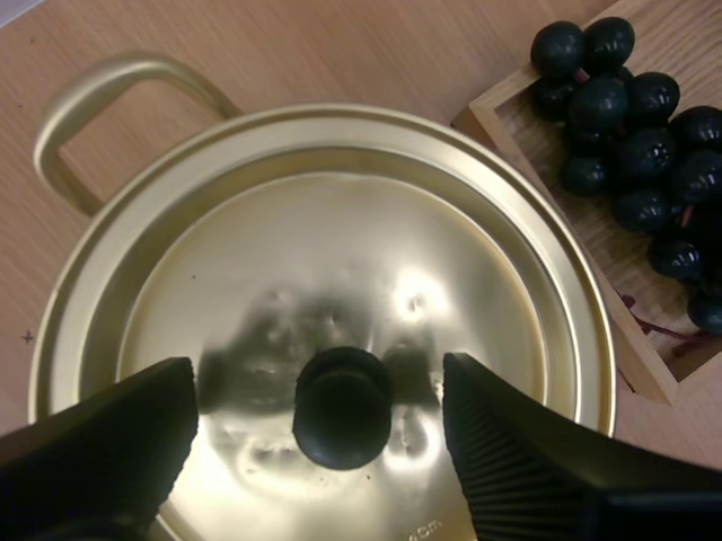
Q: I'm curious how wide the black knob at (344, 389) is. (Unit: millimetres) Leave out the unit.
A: 23
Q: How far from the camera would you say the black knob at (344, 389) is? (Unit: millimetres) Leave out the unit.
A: 103
